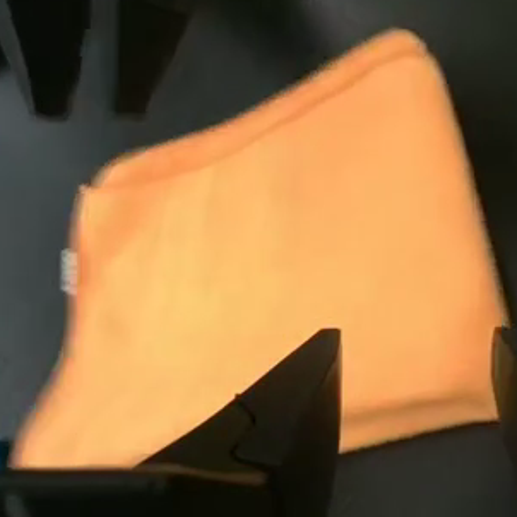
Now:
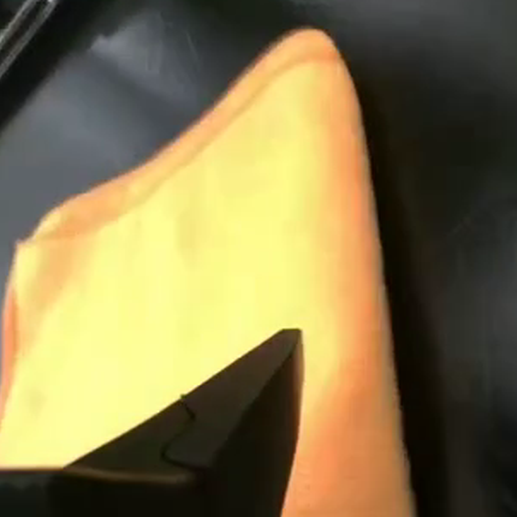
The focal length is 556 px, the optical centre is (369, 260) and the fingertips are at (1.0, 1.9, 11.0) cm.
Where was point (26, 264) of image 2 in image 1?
[92, 209]
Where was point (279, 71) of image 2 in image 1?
[380, 61]
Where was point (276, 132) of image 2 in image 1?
[372, 114]
